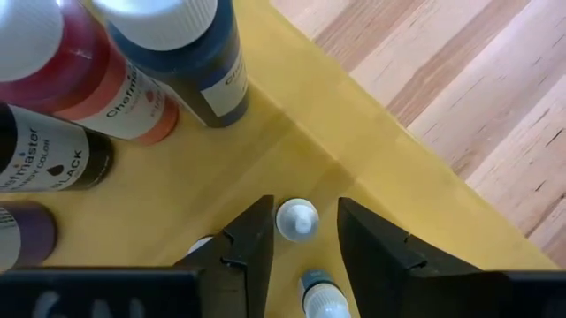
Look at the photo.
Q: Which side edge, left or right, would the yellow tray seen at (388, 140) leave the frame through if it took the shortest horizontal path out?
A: Right.
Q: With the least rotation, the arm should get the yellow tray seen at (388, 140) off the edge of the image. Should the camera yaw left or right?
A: Left.
